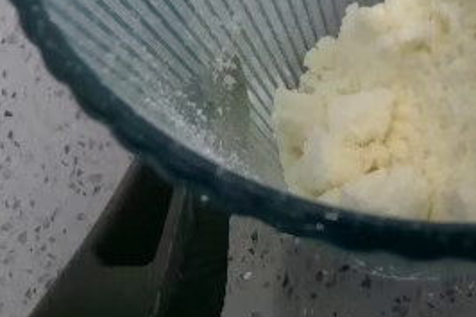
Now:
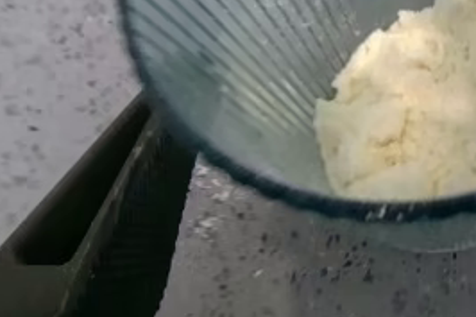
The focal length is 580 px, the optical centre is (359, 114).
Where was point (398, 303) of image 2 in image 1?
[399, 311]
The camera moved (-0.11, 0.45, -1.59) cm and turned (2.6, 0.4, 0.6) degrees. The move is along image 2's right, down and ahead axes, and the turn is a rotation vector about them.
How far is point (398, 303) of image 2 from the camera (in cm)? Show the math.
Match in image 1: (399, 311)
Lens distortion: small
Corrected for the turn = (399, 311) rotated by (-2.6, -0.4, -0.6) degrees = (398, 340)
Parallax in y = 340 − 303 = 37 px
Pixels from centre = 340 − 114 = 226 px
Depth = (focal length × move down − pixels from centre × move ahead) ÷ parallax = (580 × 0.45 − 226 × (-1.59)) ÷ 37 = (261 − (-359.34)) ÷ 37 = 620.34 ÷ 37 = 16.8 cm
